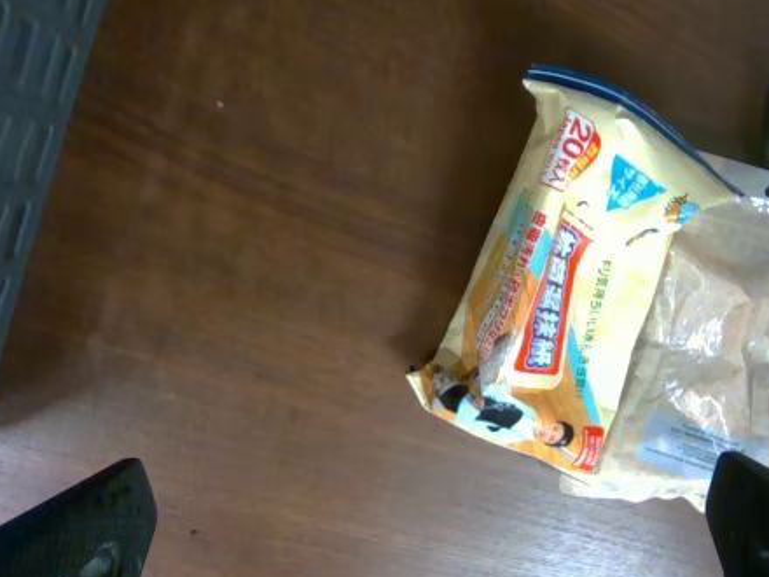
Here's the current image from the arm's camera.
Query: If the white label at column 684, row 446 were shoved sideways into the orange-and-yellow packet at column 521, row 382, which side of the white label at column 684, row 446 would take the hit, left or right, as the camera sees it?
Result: left
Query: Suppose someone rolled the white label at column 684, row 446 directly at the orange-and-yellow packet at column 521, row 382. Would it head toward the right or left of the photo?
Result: left
